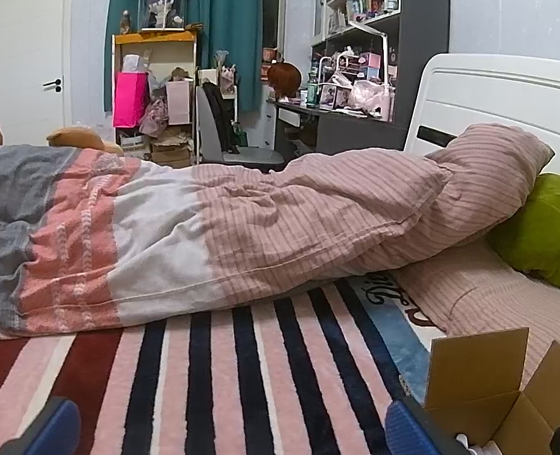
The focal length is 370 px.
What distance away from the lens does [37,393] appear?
0.353 meters

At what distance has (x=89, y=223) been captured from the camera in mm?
521

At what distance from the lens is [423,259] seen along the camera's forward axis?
67.1 cm

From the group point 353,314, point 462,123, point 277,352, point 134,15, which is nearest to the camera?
point 277,352

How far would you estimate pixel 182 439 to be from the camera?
0.342 metres

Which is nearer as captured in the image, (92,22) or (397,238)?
(397,238)

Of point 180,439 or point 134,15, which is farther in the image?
point 134,15

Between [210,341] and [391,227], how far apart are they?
0.338m

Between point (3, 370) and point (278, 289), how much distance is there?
1.430 ft

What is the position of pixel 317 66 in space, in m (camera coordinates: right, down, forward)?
(0.312, -1.242, 2.648)

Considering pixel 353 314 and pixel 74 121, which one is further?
pixel 74 121

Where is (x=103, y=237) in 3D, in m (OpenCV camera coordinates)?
(-0.273, 0.009, 0.532)

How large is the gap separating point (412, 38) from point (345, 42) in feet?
3.005

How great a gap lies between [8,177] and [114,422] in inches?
19.71

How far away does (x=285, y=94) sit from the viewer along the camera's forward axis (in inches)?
91.96

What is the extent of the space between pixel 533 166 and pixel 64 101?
3.131 metres

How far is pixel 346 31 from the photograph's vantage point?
2.024 meters

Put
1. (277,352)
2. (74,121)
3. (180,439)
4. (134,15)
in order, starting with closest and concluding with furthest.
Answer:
(180,439)
(277,352)
(134,15)
(74,121)

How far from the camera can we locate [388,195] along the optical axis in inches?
23.25

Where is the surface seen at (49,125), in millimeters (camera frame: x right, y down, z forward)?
(-1877, -951, 2614)

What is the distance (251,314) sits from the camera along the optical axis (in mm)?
593

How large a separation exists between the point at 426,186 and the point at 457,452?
0.538m

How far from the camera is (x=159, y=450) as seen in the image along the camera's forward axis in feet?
1.053
